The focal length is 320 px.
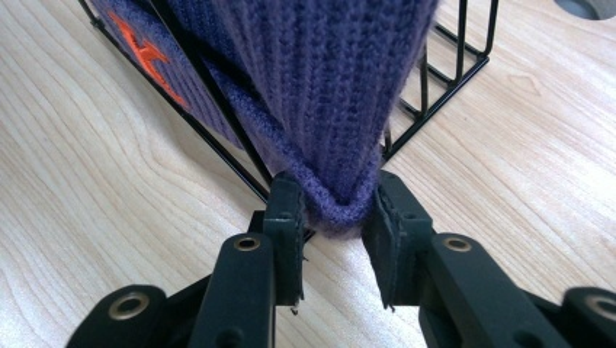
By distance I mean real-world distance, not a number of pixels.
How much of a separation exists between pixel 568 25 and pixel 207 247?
26.3cm

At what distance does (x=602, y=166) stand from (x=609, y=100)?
0.151ft

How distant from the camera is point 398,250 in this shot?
0.228ft

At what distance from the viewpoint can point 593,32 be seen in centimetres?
20.4

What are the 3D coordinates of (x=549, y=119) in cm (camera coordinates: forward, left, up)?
(17.9, -13.9, 3.2)

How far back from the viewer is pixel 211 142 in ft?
0.55

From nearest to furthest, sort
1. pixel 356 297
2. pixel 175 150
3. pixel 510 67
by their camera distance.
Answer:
pixel 356 297 < pixel 175 150 < pixel 510 67

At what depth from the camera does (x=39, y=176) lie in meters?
0.16

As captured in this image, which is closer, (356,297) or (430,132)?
(356,297)

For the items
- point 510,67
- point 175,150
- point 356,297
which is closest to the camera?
point 356,297

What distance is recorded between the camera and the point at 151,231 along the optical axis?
0.500ft

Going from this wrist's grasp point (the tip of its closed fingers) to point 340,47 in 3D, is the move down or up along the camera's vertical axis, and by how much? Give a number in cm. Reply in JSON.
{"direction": "up", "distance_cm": 2.8}

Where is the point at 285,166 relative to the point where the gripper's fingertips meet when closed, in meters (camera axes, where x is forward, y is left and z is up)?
(-0.027, 0.015, 0.011)

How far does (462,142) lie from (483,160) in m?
0.01

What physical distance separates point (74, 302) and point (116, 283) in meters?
0.02

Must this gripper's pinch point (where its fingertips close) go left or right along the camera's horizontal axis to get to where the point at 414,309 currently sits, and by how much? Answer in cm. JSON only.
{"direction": "right", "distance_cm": 4.0}

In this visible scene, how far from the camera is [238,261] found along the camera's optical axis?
0.06 metres

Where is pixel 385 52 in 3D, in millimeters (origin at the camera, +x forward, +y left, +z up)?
(48, -12, 19)

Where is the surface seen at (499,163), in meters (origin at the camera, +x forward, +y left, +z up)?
(0.169, -0.103, 0.006)

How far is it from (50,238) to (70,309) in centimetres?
3.6

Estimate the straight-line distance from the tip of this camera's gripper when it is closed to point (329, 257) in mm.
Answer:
48

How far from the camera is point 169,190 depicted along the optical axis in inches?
6.30

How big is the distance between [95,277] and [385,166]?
0.495 feet

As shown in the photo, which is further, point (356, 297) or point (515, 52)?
point (515, 52)

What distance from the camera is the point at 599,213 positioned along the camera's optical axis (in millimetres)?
159

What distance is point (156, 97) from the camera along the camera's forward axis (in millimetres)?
180

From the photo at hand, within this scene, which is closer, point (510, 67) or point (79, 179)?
point (79, 179)
